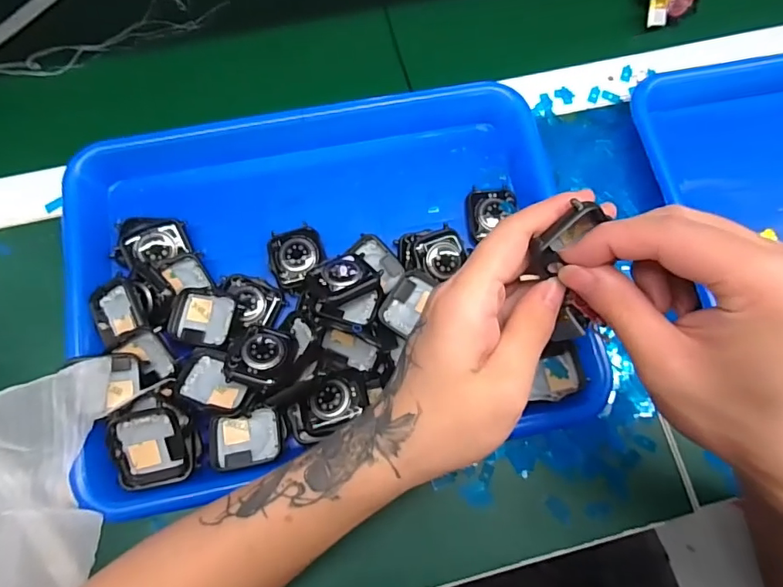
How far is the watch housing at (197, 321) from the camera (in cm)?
32.2
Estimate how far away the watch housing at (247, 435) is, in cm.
30.3
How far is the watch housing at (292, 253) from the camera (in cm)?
34.3
